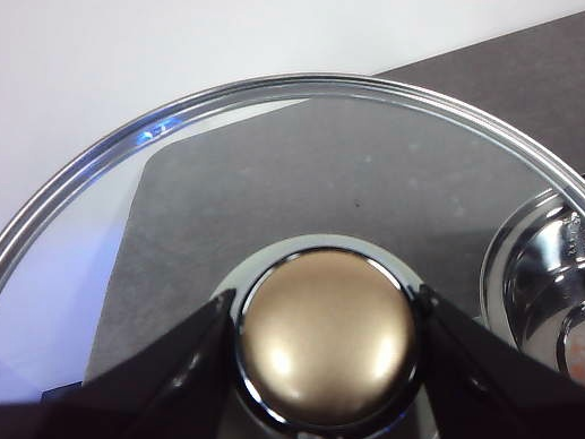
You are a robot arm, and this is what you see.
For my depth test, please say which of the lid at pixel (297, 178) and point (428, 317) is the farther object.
The lid at pixel (297, 178).
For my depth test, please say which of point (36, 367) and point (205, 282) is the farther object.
Point (36, 367).
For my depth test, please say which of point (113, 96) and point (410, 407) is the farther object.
Point (113, 96).
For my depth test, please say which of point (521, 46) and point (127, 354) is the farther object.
Point (521, 46).
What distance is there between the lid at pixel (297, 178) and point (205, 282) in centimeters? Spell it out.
Twenty centimetres.
